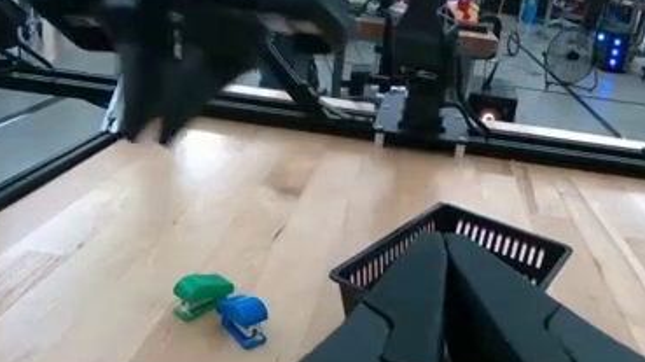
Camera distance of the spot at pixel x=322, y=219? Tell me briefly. In camera coordinates, the spot at pixel x=322, y=219 has a depth of 21.2 inches.
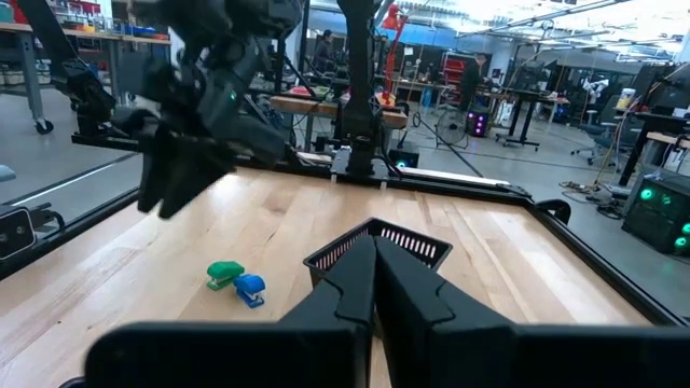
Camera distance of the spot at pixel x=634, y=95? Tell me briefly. In camera coordinates, the spot at pixel x=634, y=95 has a depth of 130.0 inches.
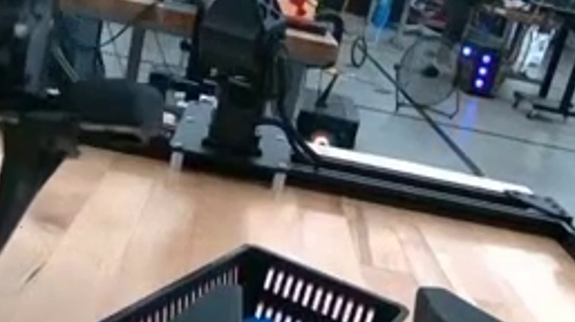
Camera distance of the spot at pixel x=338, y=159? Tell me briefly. In camera coordinates, the spot at pixel x=338, y=159 has a depth of 32.0 inches.
